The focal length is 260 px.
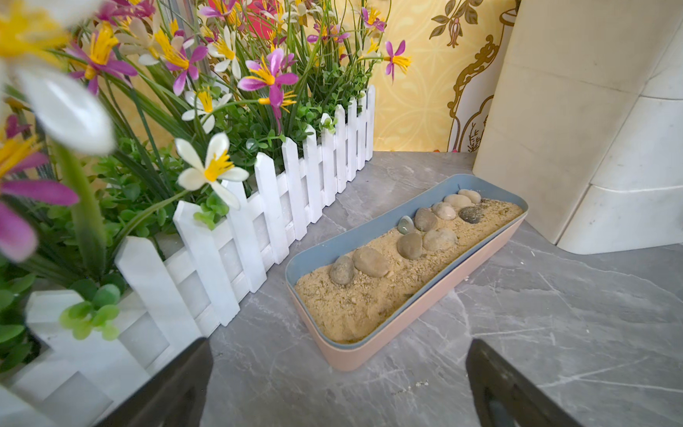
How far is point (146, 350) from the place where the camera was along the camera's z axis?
0.167m

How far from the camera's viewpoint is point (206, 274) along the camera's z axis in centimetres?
19.4

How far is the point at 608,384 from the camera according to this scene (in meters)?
0.196

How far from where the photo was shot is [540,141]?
0.303 m

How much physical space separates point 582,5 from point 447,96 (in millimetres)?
242

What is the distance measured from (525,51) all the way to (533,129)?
0.293 ft

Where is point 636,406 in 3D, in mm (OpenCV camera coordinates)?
(200, 123, 186)

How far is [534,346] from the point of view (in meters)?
0.217

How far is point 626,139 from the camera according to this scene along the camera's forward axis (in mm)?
228

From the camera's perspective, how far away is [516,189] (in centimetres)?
34.8

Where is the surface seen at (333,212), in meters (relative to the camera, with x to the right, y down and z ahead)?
(-0.011, -0.002, 0.355)

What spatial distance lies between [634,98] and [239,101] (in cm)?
30.8

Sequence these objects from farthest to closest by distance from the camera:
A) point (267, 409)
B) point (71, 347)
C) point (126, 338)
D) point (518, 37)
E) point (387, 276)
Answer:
point (518, 37) > point (387, 276) > point (267, 409) > point (126, 338) > point (71, 347)

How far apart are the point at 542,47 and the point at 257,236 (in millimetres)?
357

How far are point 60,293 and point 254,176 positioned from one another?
5.36 inches

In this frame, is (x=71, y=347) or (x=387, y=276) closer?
(x=71, y=347)

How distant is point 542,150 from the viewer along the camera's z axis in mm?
302

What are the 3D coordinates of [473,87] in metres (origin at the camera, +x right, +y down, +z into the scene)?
(0.235, -0.212, 0.468)

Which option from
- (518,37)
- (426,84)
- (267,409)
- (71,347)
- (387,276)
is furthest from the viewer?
(426,84)

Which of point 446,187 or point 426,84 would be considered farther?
point 426,84

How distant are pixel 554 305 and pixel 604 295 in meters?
0.054

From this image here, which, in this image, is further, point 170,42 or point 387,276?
point 387,276

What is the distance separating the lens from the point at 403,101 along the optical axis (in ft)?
1.588
